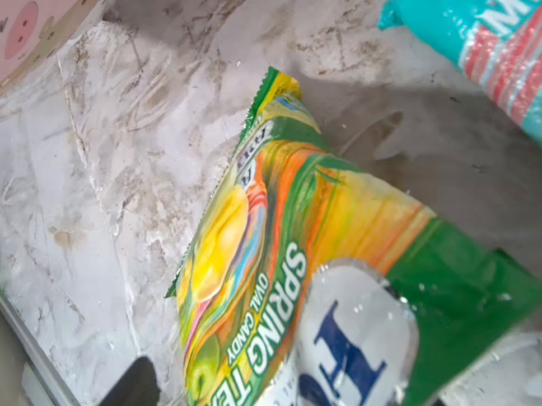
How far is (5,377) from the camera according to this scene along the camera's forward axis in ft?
1.26

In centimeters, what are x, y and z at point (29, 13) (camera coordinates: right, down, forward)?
(-10.4, -7.7, 15.4)

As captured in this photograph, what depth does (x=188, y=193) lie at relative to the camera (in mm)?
234

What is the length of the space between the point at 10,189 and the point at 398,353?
0.44m

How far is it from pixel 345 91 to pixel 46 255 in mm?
307

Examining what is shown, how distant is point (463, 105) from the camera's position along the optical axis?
0.14 meters

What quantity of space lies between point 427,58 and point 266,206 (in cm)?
9.3

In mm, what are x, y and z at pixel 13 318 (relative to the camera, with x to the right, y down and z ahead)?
(-255, 105, 383)

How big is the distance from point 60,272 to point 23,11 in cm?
23.4

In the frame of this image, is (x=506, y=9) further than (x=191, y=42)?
No

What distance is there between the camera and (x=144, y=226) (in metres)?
0.26

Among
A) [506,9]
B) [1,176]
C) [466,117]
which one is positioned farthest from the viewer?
[1,176]

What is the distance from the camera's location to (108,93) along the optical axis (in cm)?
28.6

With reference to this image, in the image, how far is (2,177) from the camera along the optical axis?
1.331 feet

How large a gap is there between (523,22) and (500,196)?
0.191ft

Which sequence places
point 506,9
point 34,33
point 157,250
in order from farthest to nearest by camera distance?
point 157,250 > point 34,33 > point 506,9

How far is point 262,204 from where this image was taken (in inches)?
4.58

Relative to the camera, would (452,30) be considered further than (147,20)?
No

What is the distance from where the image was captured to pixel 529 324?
0.442 feet

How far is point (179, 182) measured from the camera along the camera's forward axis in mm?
239

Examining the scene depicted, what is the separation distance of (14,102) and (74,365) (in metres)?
0.26

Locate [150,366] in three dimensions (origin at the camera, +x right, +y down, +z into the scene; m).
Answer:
(-0.030, 0.037, 0.097)

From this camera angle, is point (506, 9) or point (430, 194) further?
point (430, 194)
